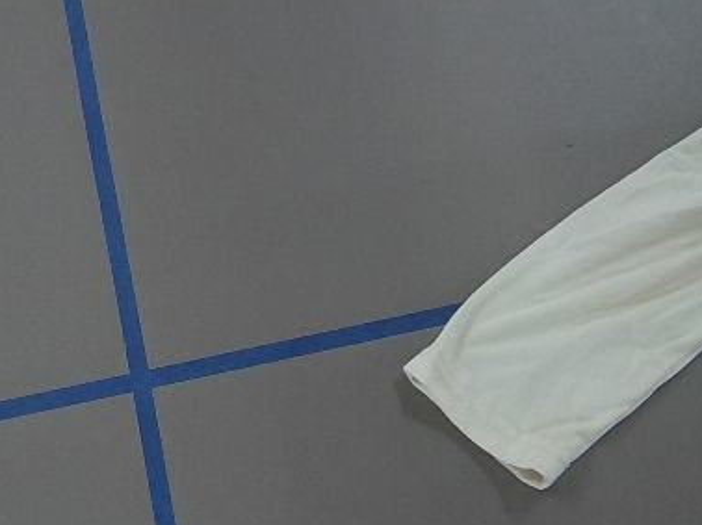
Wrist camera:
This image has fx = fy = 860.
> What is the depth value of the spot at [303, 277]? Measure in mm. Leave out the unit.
468
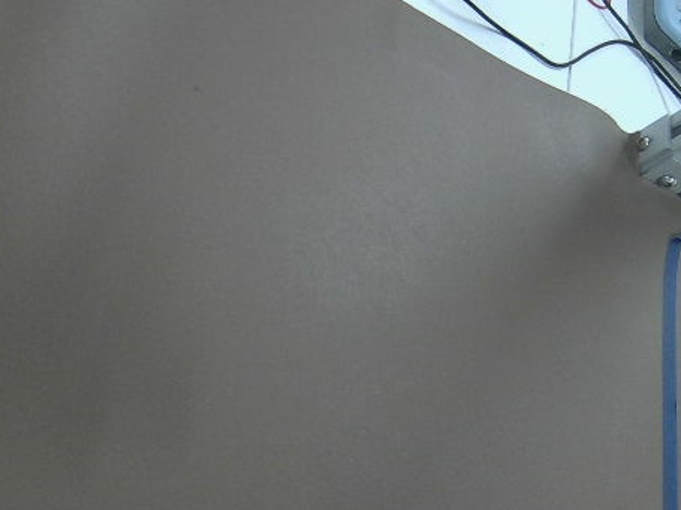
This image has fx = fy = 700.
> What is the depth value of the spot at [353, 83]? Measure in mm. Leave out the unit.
343
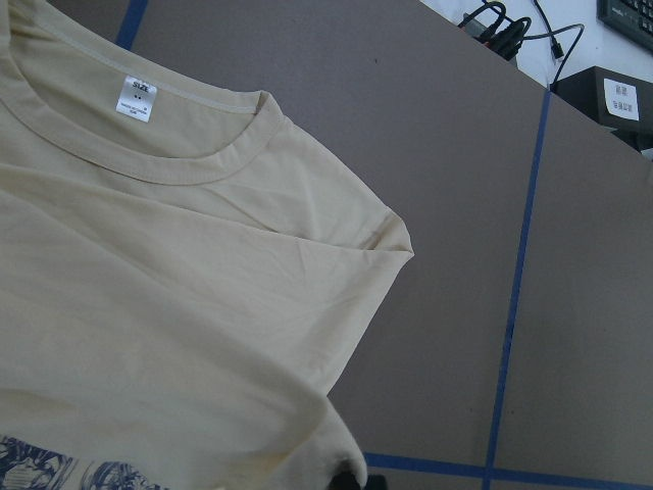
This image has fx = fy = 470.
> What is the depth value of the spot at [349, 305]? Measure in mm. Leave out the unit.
363
